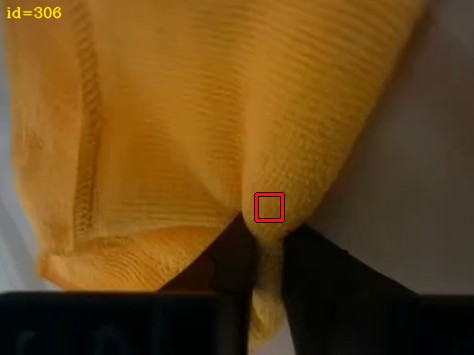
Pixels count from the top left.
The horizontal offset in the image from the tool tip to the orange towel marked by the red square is 0.2 cm to the left.
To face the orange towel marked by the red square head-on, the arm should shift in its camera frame up.
